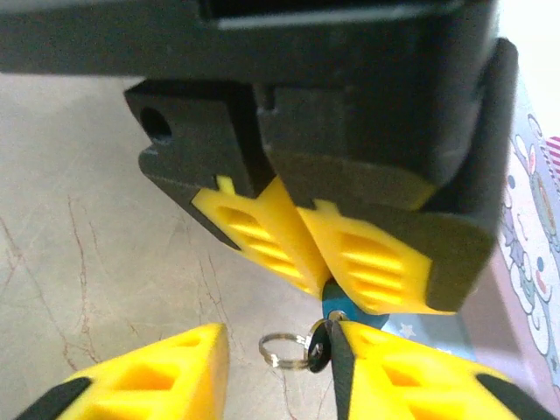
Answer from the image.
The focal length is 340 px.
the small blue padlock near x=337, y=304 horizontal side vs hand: Right.
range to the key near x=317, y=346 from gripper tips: 10 millimetres.
